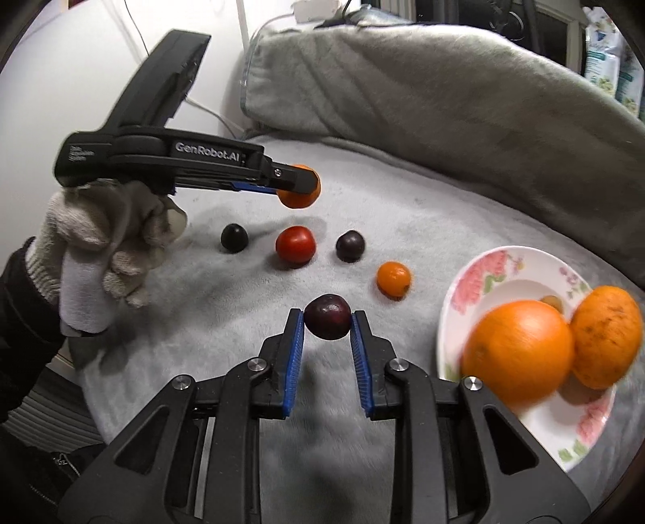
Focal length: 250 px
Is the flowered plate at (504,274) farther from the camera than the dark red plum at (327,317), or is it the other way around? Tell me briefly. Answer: the flowered plate
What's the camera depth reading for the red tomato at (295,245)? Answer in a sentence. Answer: It's 20 cm away.
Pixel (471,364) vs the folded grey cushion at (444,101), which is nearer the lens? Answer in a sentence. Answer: The nearer one is pixel (471,364).
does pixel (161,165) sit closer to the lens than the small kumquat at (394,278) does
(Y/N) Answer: Y
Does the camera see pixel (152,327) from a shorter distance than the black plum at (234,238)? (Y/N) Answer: Y
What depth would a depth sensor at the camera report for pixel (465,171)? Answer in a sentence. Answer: That's 26 cm.
